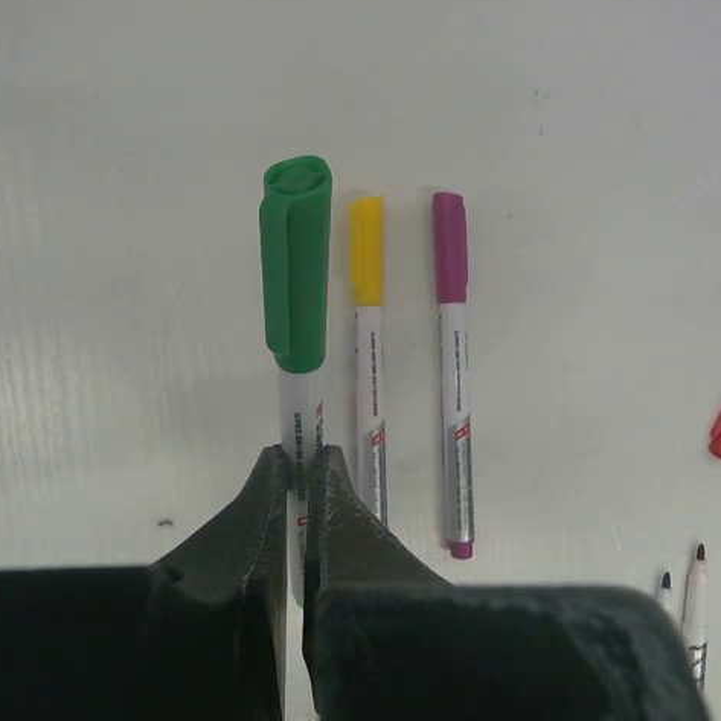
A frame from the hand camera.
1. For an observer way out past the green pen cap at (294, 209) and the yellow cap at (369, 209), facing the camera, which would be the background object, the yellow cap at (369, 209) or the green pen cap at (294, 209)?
The green pen cap
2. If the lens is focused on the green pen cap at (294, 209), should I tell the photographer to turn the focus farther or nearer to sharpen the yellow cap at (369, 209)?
Farther
